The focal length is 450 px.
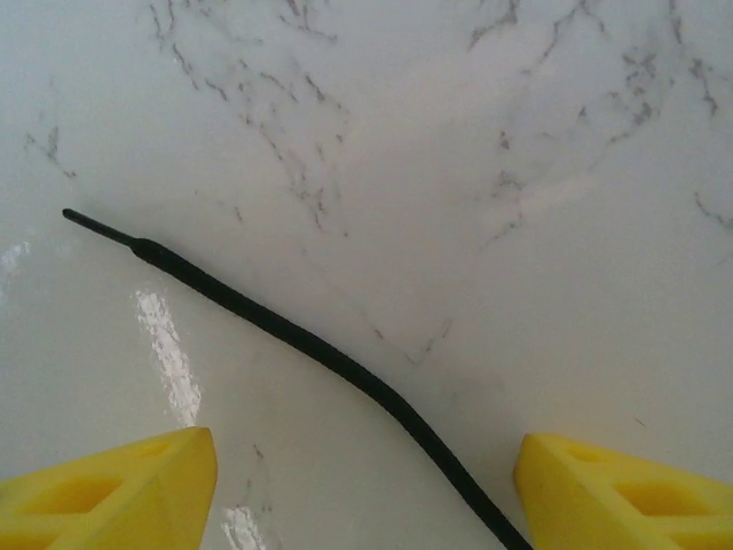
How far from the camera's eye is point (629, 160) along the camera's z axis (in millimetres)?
89

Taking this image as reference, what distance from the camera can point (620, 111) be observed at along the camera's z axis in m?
0.088

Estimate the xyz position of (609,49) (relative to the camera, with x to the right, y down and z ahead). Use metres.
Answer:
(0.048, -0.045, 0.088)

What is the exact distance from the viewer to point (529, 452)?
8.8 centimetres

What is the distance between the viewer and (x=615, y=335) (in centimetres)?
9.1

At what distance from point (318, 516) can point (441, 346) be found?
4.7 centimetres

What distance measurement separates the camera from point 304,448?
0.098 metres

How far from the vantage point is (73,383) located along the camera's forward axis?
0.103m

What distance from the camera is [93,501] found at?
0.242 feet

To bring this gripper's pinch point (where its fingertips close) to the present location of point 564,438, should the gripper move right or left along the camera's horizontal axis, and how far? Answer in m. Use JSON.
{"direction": "right", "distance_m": 0.036}

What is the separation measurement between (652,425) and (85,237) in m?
0.128

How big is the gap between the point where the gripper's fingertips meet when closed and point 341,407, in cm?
1.1

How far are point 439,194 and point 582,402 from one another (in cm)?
5.2

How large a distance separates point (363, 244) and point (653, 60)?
6.7 centimetres

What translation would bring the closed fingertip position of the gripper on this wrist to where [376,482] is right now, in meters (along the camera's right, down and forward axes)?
(0.002, 0.008, 0.004)

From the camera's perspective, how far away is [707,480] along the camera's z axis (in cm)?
6.9

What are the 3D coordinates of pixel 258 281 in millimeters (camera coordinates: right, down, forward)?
(-23, 1, 97)

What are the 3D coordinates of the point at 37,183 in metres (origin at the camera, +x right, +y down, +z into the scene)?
(-0.075, -0.022, 0.101)

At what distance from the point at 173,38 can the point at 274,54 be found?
2.3 cm

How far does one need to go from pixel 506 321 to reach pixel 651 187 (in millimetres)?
39

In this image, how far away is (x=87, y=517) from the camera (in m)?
0.060

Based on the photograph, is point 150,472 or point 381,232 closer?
point 150,472

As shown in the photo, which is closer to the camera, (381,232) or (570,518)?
(570,518)
